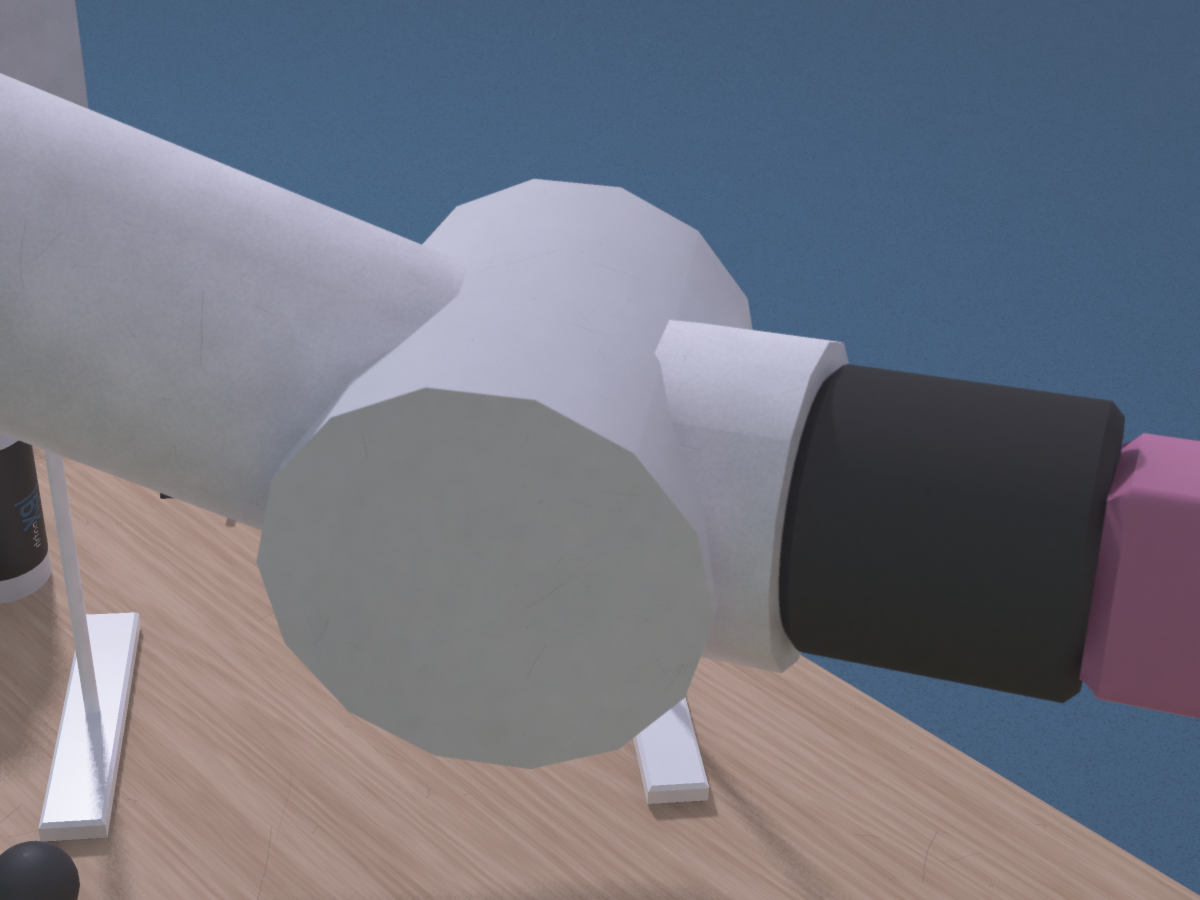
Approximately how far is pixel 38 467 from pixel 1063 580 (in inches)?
32.96

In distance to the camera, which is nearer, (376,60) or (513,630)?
(513,630)

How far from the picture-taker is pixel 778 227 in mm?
2891

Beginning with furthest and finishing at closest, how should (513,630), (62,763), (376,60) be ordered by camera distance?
(376,60) → (62,763) → (513,630)

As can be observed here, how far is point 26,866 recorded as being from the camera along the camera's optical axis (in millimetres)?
721

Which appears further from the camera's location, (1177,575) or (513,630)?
(513,630)

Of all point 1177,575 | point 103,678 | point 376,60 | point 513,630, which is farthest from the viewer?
point 376,60

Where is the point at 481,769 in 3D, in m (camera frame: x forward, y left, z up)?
(0.840, 0.059, -0.159)

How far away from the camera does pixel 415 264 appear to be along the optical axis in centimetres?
38.4

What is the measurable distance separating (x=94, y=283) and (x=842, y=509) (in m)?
0.17

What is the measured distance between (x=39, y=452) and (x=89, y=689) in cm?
27.7

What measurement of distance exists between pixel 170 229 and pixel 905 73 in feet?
11.11

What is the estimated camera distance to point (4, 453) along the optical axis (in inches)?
35.13

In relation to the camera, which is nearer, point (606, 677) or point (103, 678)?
point (606, 677)

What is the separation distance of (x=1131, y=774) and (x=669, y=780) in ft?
3.59

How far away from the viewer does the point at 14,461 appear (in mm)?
900

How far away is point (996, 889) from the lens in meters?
0.79

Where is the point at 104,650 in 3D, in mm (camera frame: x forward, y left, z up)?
(886, 259, -105)

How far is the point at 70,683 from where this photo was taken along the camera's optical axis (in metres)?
0.86

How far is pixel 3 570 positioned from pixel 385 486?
637mm

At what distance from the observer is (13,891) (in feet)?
2.35

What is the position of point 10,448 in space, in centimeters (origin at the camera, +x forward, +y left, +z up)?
(89.5, 31.2, 0.1)

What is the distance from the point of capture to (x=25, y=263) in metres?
0.35
